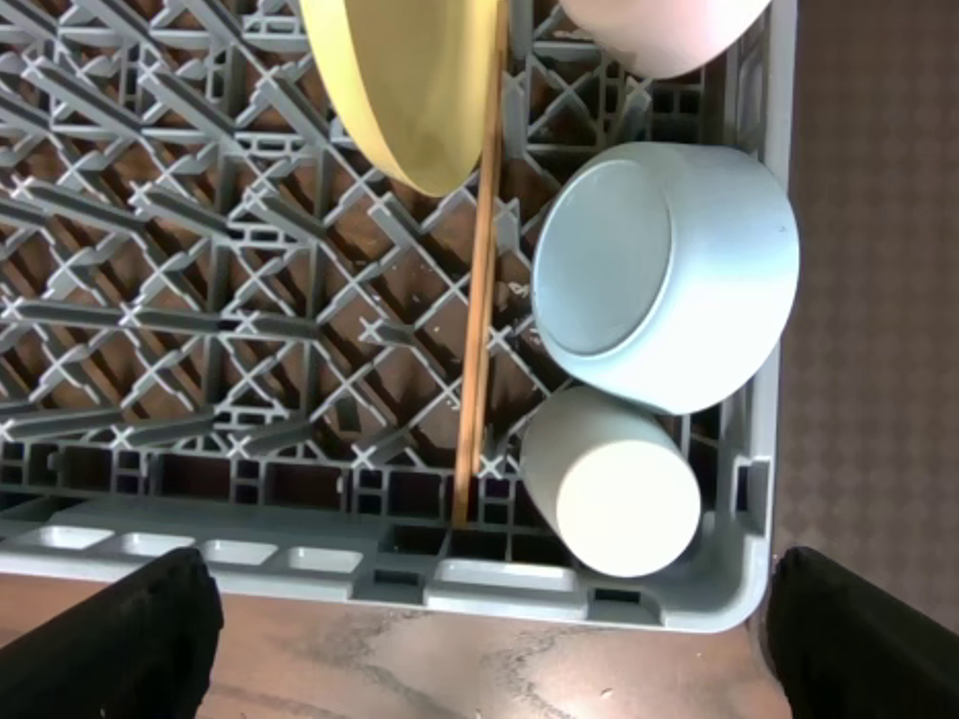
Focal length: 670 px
Please report the left/right offset of the cup from the gripper. A rough figure will do. 5 cm to the right
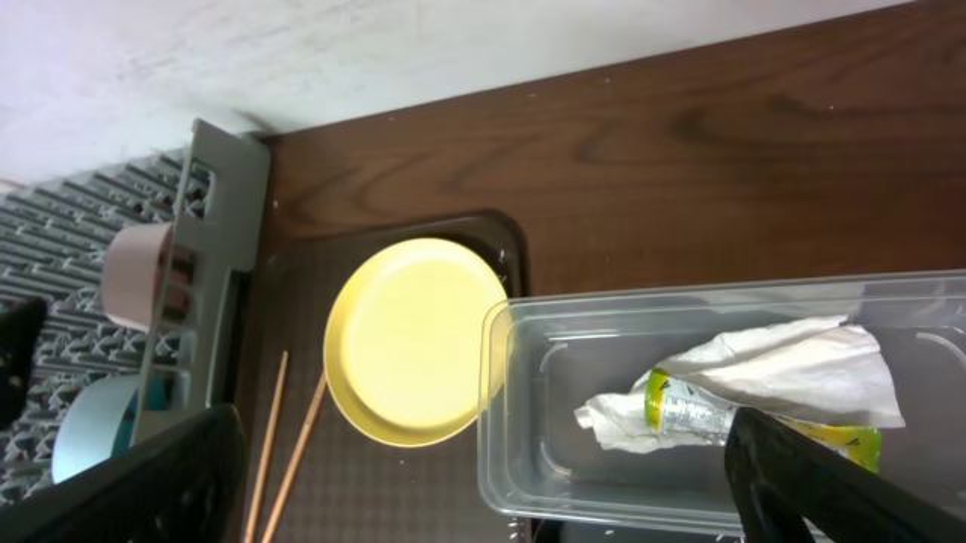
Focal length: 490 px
Please report the left/right offset of the tub at (513, 438) from the gripper. A rough figure will do. 2 cm to the right
